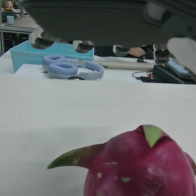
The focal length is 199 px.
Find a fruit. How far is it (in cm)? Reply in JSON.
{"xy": [136, 166], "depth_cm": 14.7}
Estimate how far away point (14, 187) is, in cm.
23.5
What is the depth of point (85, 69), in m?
0.758
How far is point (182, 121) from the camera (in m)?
0.424
